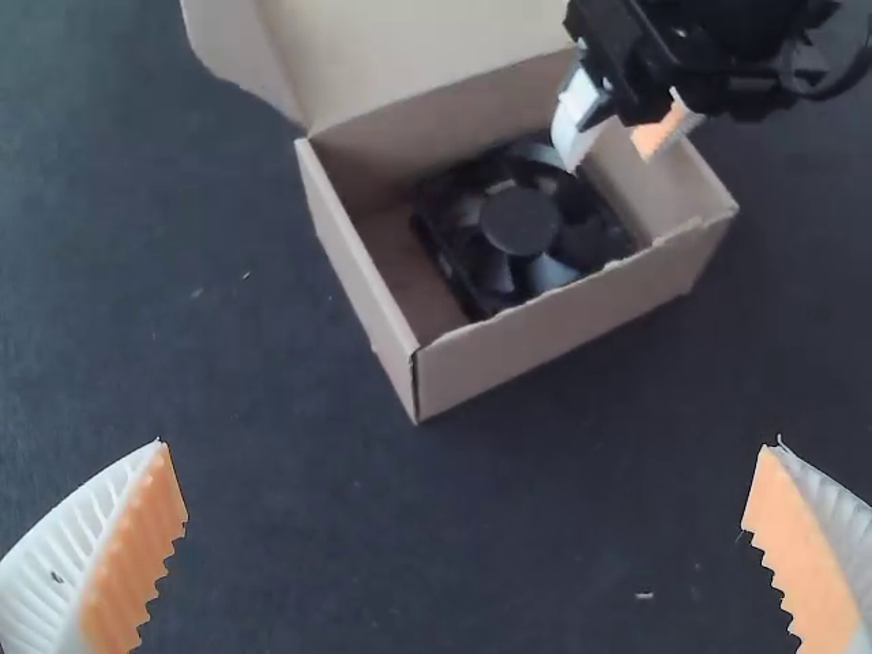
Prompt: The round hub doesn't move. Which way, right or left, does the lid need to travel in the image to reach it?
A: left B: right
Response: B

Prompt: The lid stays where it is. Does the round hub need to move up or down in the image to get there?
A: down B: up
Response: B

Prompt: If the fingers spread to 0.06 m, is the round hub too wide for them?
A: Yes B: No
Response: B

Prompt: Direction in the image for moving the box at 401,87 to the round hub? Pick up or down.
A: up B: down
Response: B

